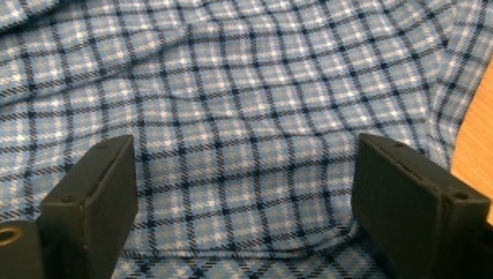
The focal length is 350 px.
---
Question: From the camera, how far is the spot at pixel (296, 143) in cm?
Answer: 14.1 cm.

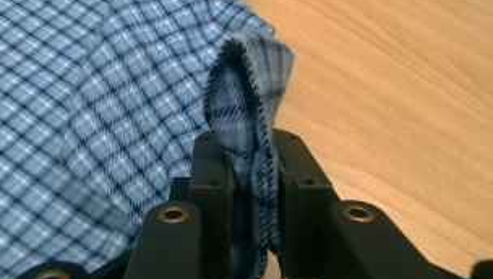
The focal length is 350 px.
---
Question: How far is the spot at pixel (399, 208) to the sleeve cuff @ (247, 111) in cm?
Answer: 11.7 cm.

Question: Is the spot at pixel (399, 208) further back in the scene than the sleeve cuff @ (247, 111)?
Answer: Yes.

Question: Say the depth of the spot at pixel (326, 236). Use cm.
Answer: 7.2 cm.

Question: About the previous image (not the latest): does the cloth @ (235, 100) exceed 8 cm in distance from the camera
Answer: Yes.

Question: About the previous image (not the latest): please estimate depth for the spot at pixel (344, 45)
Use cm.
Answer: 16.5 cm.

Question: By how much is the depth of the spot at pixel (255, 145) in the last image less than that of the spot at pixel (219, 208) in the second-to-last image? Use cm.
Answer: 4.4 cm.

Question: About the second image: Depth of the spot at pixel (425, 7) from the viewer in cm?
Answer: 25.4 cm.

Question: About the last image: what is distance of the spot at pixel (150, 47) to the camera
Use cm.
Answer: 17.1 cm.

